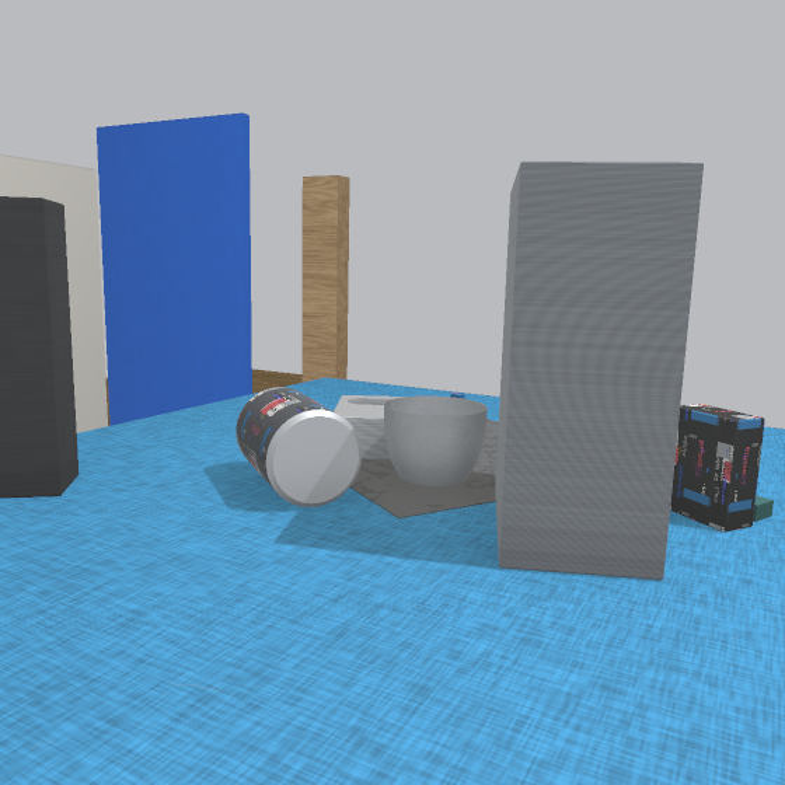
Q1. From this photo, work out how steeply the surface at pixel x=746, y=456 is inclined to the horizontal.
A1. 90°

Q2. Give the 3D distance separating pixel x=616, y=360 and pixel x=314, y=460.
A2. 22.9 cm

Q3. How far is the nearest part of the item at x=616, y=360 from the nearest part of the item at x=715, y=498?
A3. 3.3 cm

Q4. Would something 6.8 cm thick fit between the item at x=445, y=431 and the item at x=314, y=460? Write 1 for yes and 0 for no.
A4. 0

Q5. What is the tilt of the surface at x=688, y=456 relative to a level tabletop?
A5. 90°

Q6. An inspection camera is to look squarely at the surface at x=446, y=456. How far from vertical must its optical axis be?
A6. 77°

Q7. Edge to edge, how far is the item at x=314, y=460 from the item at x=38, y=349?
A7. 13.0 cm

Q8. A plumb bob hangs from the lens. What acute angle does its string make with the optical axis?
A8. 80°

